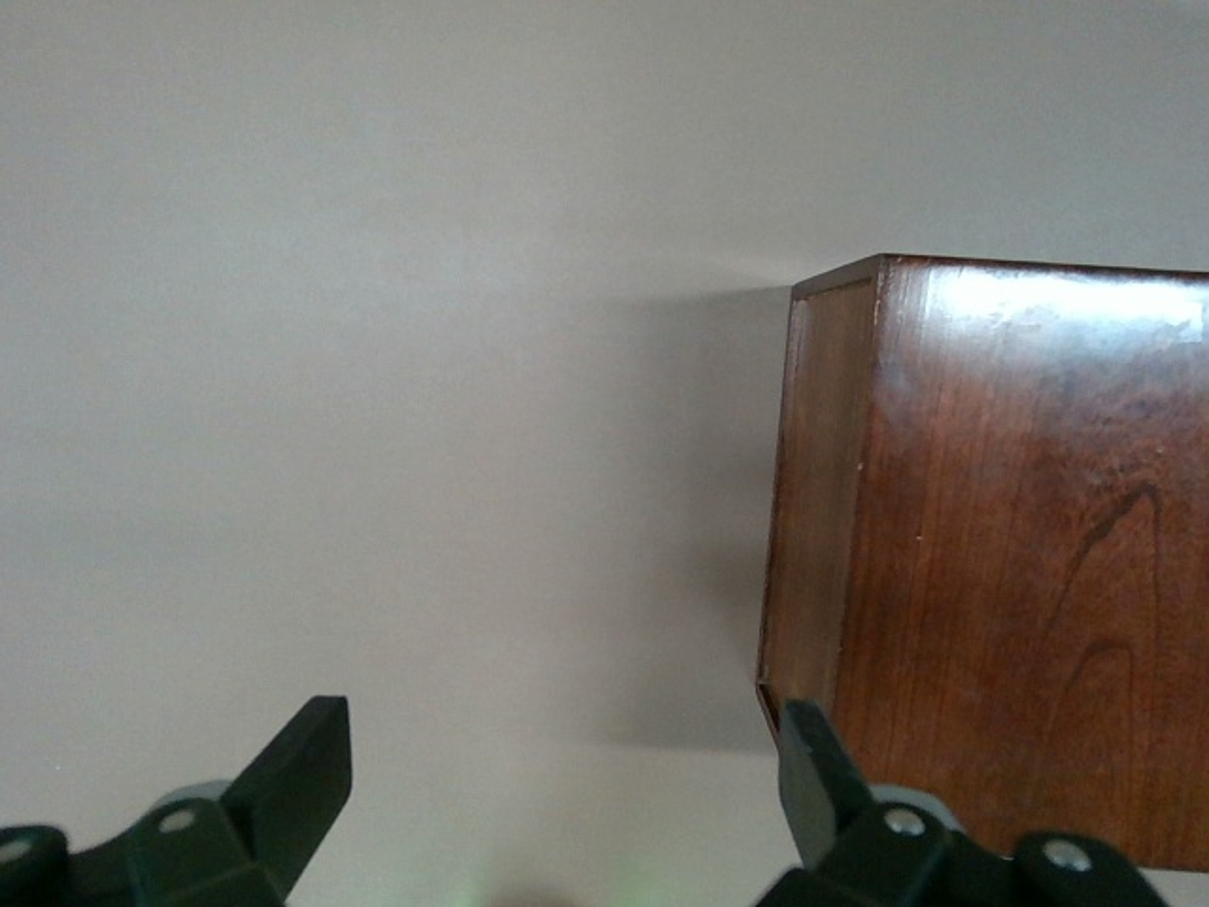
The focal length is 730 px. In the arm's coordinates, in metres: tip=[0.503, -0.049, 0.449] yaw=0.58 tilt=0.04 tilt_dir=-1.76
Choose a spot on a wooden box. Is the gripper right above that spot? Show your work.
Wooden box: at (988, 599)
Where the gripper would land: (612, 473)
Gap right in the picture: about 0.213 m
Gap up in the picture: about -0.047 m
Picture right, in the arm's axes = (cos(yaw), sin(yaw)) = (cos(0.58), sin(0.58)) = (0.836, 0.548)
Picture up, in the arm's axes = (-sin(yaw), cos(yaw)) = (-0.548, 0.836)
Move = gap right * picture right + gap up * picture up = 0.213 * (0.836, 0.548) + (-0.047) * (-0.548, 0.836) = (0.204, 0.077) m
Goal = tip + move = (0.503, -0.049) + (0.204, 0.077) = (0.707, 0.028) m
Distance to move = sqrt(0.204^2 + 0.077^2) = 0.218 m
Lined up (within 0.02 m)? 0.218 >= 0.02, so no
